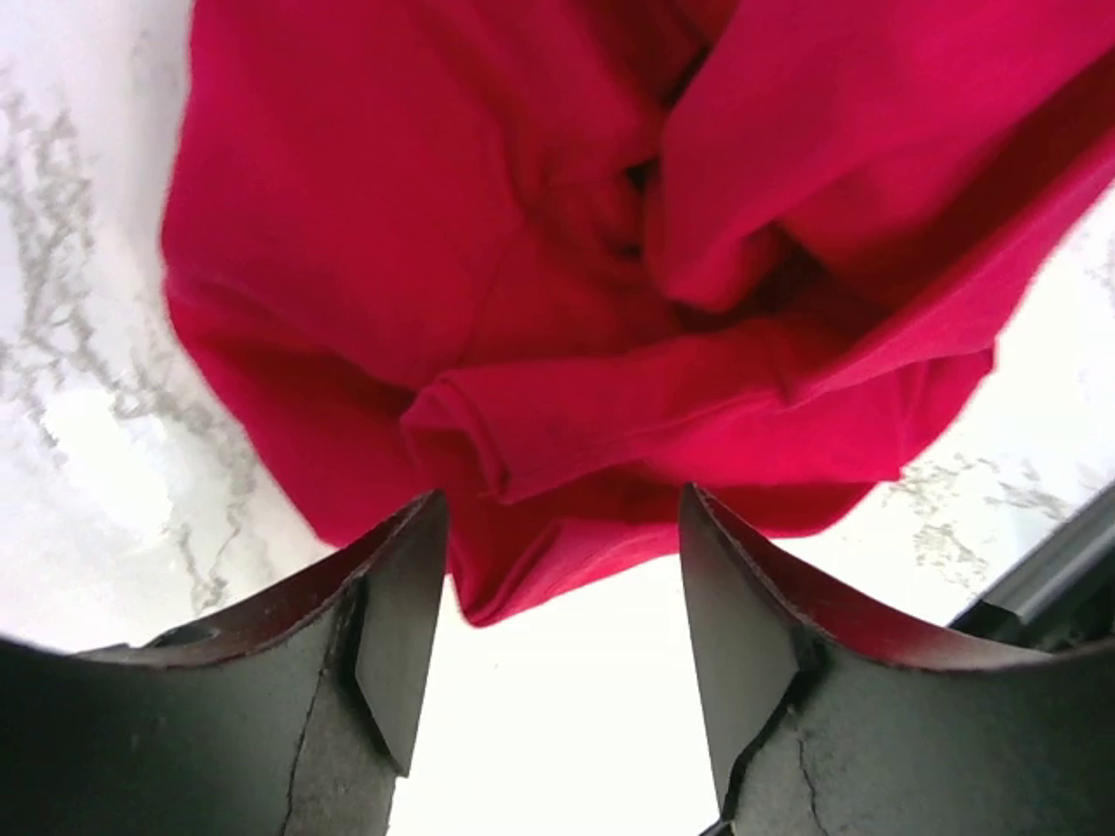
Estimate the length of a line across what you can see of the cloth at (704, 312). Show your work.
True size ≈ 19.5 cm
Opposite edges: (169, 312), (1011, 312)
Size in the image = 1011 - 169 = 842 px
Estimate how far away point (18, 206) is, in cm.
15.5
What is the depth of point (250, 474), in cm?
18.6
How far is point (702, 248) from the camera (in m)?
0.148
